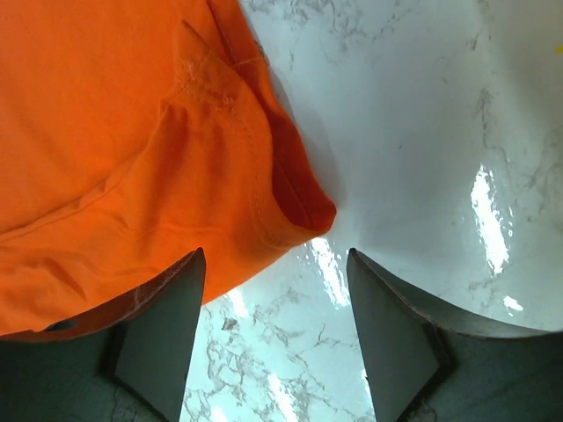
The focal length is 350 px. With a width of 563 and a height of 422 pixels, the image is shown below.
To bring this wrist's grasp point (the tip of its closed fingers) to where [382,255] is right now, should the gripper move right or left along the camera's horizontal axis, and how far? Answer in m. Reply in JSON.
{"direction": "right", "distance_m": 0.049}

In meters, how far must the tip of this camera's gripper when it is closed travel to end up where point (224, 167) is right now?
0.052

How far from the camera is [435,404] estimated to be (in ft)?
0.226

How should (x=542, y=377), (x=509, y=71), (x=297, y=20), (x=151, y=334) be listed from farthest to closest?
1. (x=297, y=20)
2. (x=509, y=71)
3. (x=151, y=334)
4. (x=542, y=377)

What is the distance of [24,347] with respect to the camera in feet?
0.147

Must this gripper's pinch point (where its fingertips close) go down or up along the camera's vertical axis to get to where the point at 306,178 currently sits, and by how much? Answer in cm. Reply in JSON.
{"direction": "up", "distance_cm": 3.6}

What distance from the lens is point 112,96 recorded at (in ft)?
0.598

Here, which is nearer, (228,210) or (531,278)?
(531,278)

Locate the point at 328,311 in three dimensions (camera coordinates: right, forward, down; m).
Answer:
(0.025, 0.178, 0.052)

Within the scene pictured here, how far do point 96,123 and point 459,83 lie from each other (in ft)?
0.598

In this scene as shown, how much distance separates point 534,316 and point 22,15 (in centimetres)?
29.4

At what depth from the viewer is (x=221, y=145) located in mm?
162

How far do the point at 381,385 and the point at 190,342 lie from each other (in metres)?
0.067

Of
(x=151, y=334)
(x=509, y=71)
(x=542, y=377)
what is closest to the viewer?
(x=542, y=377)

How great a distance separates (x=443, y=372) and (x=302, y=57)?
12.5 cm

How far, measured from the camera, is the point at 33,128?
0.212 m

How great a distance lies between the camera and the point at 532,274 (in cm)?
13.6

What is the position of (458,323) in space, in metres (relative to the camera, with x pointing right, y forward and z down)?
(0.039, 0.074, 0.024)

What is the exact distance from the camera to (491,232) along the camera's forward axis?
0.137 m

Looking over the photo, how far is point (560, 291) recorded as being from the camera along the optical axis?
0.134 metres

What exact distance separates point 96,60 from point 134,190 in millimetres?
74

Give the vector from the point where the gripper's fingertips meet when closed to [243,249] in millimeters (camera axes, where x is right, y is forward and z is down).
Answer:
(-17, 24, -2)

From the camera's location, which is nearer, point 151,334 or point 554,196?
point 151,334

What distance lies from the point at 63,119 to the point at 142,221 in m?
0.085

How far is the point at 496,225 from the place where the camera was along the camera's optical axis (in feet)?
0.445

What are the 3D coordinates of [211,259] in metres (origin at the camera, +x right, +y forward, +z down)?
(-0.036, 0.182, 0.025)
